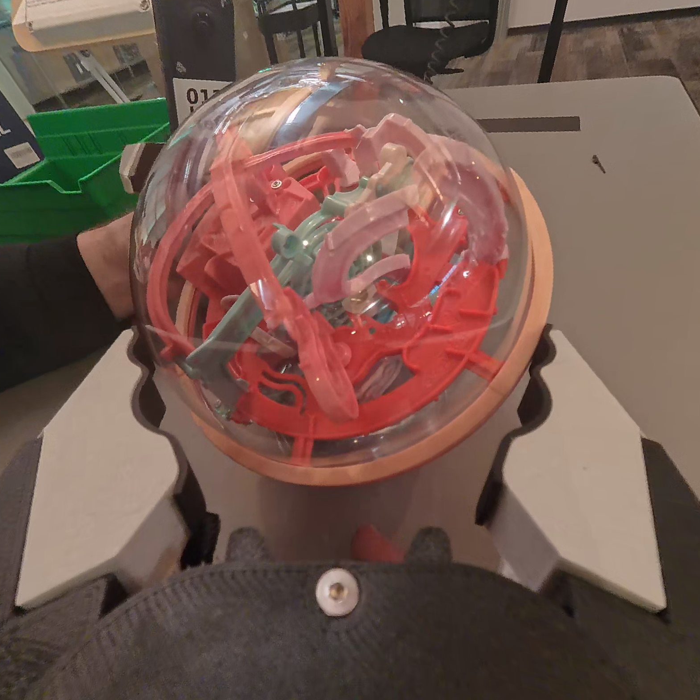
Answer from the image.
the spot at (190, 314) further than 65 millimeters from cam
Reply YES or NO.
YES
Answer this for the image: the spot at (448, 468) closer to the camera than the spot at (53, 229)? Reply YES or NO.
YES
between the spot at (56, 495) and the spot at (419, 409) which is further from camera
The spot at (419, 409)
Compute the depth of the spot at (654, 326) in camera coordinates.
234 millimeters
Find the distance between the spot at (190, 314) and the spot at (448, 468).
150 millimeters
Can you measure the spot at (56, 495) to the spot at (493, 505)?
84 millimeters
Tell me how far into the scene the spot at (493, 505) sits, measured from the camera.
74 millimeters
